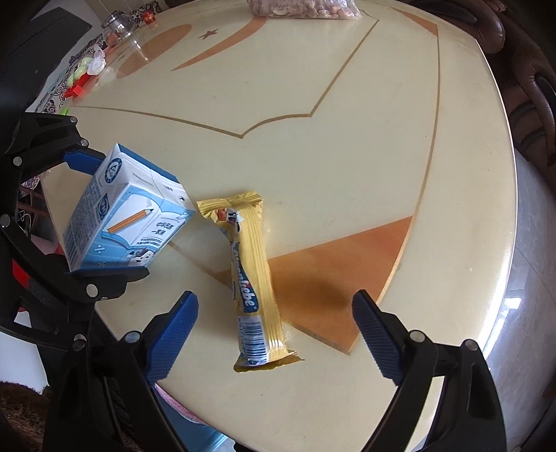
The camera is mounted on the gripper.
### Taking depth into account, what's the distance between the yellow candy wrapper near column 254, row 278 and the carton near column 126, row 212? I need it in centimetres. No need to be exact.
8

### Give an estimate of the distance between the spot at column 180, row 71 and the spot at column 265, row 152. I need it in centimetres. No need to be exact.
21

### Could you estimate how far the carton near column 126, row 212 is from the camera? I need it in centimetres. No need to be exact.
9

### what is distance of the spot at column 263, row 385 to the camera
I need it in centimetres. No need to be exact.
11

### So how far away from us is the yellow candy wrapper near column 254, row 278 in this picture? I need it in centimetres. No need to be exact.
10

